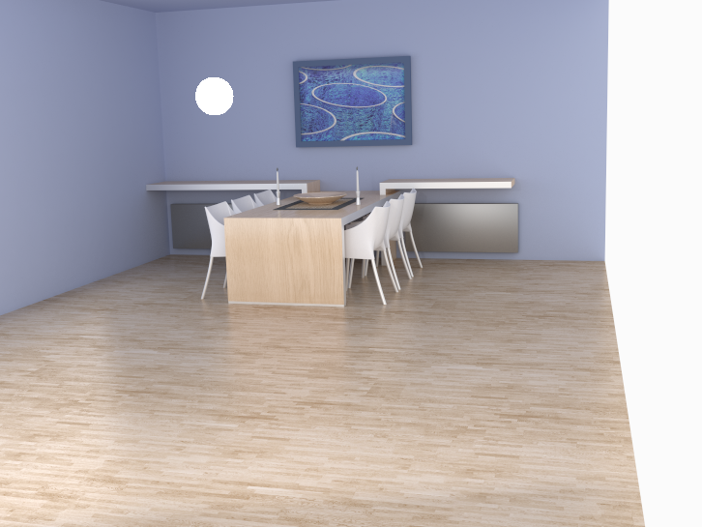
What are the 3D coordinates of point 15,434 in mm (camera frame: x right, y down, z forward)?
(-1672, 854, 4287)

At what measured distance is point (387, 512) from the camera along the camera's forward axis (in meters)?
3.35

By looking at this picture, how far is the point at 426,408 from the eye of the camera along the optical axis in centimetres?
450

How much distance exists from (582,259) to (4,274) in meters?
5.42

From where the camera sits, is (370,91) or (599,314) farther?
(370,91)

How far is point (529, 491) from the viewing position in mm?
3497

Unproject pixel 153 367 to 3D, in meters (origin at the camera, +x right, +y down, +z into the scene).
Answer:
(-1.24, 0.65, 5.36)

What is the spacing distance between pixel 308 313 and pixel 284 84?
3.37 m

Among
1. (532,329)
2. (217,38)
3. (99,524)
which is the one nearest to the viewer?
(99,524)

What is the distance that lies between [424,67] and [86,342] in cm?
454

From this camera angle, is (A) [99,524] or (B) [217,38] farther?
(B) [217,38]

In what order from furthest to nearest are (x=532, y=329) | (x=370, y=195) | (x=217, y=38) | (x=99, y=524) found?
(x=217, y=38), (x=370, y=195), (x=532, y=329), (x=99, y=524)

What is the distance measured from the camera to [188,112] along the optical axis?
946cm

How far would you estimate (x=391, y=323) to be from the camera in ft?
20.7

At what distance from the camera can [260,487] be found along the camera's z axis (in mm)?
3601

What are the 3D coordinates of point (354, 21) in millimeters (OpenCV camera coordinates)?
(35, -2499, 8808)

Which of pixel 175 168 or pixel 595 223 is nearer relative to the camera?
pixel 595 223

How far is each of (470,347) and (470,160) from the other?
355 cm

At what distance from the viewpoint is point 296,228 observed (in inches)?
271

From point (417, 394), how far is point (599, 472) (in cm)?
128

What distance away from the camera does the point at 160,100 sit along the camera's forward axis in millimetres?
9494

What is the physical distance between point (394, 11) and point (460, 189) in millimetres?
1939

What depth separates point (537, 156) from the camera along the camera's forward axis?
28.1 ft
